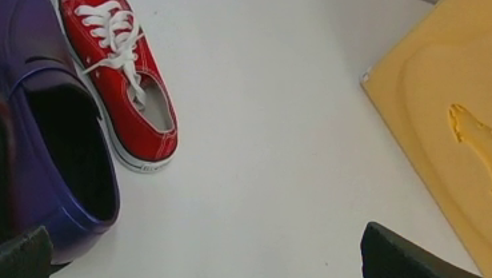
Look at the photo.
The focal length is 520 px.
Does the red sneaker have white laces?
Yes, it does.
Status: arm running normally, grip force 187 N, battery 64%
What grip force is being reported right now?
The reported grip force is 187 N.
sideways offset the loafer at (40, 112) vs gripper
5 in left
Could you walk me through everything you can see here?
A red lace-up sneaker with white laces rests on a pale surface at the upper left, beside a shiny dark purple shoe-like item. On the right is a yellow-orange slab with a hollow pressed or cut into it. Dark gripper tips poke in at the bottom corners.
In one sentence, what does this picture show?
A gripper's view of a pale surface with a red sneaker and a dark purple shoe-like item on the left and a yellow-orange slab on the right.
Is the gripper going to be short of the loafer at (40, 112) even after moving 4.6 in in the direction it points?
yes
